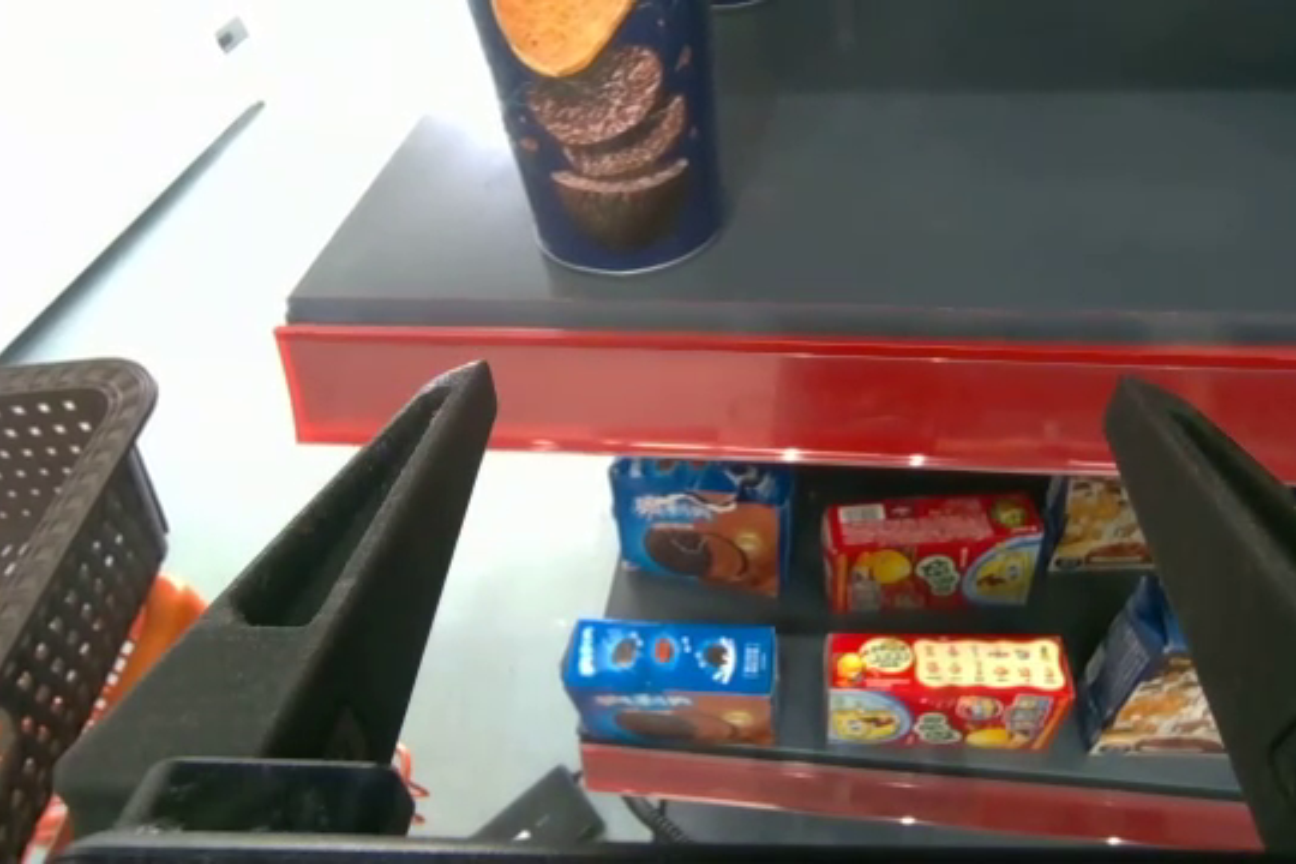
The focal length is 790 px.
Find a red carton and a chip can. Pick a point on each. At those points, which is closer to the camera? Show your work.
Red carton: pixel (968, 692), depth ≈ 47.7 cm
Chip can: pixel (601, 61), depth ≈ 20.4 cm
Comparison: 20.4 < 47.7
Closer to the camera: chip can
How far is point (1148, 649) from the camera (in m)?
0.429
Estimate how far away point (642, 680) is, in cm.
49.4
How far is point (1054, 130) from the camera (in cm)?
28.6
